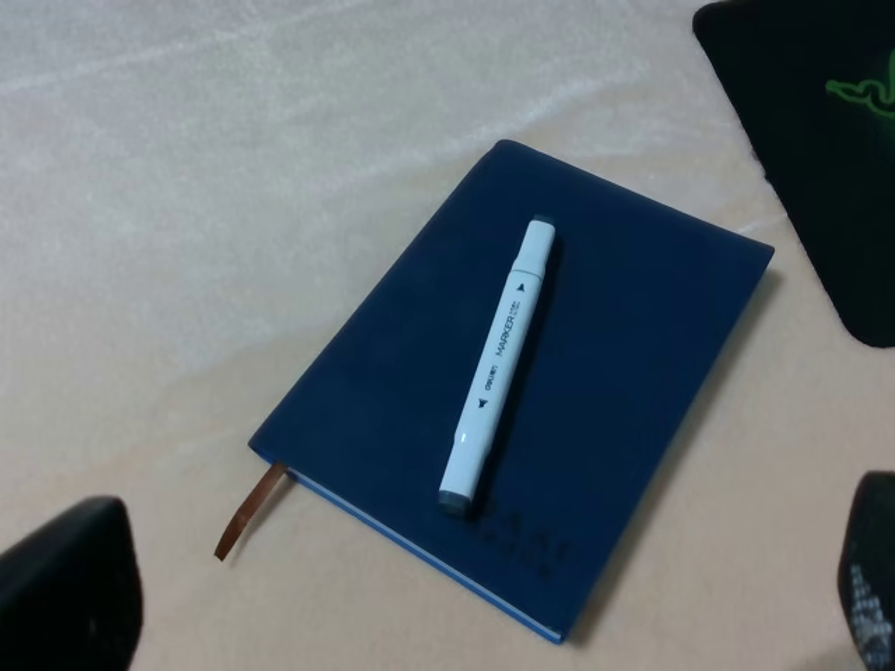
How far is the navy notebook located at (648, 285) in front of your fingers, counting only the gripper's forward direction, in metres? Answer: ~0.272 metres
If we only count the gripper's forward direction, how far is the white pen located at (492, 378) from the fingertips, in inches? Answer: ~8.6 inches
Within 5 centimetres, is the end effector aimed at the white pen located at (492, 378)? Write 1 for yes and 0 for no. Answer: 0
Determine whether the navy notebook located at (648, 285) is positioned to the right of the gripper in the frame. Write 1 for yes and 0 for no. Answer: 1
